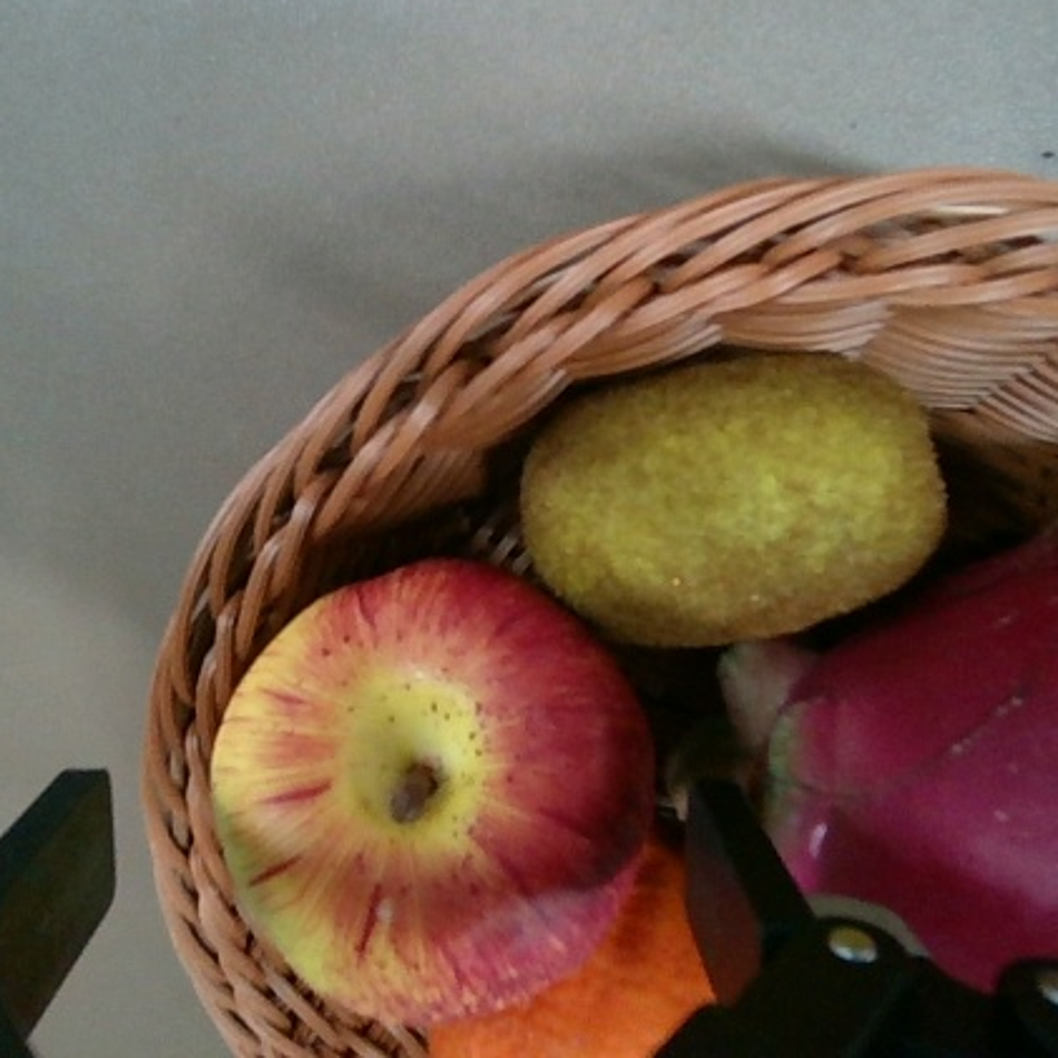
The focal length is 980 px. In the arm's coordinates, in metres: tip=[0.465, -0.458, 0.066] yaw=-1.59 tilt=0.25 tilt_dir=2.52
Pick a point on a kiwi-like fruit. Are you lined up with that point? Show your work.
Kiwi-like fruit: pixel (732, 496)
Where the gripper would land: (401, 833)
Error right in the image ≈ 0.051 m
Error up in the image ≈ 0.060 m
Image right, in the arm's axes = (cos(yaw), sin(yaw)) = (cos(-1.59), sin(-1.59)) = (-0.019, -1.000)
Image up, in the arm's axes = (-sin(yaw), cos(yaw)) = (1.000, -0.019)
Move = error right × image right + error up × image up = 0.051 × (-0.019, -1.000) + 0.060 × (1.000, -0.019) = (0.059, -0.052) m
Goal = tip + move = (0.465, -0.458) + (0.059, -0.052) = (0.524, -0.510) m
Distance to move = √(0.059² + (-0.052)²) = 0.079 m
Lined up (within 0.02 m)? 0.079 ≥ 0.02, so no
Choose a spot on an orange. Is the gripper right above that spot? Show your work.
Orange: pixel (569, 1016)
Where the gripper would land: (401, 833)
Error right in the image ≈ 0.028 m
Error up in the image ≈ -0.023 m
Image right, in the arm's axes = (cos(yaw), sin(yaw)) = (cos(-1.59), sin(-1.59)) = (-0.019, -1.000)
Image up, in the arm's axes = (-sin(yaw), cos(yaw)) = (1.000, -0.019)
Move = error right × image right + error up × image up = 0.028 × (-0.019, -1.000) + (-0.023) × (1.000, -0.019) = (-0.024, -0.028) m
Goal = tip + move = (0.465, -0.458) + (-0.024, -0.028) = (0.441, -0.486) m
Distance to move = √((-0.024)² + (-0.028)²) = 0.037 m
Lined up (within 0.02 m)? 0.037 ≥ 0.02, so no
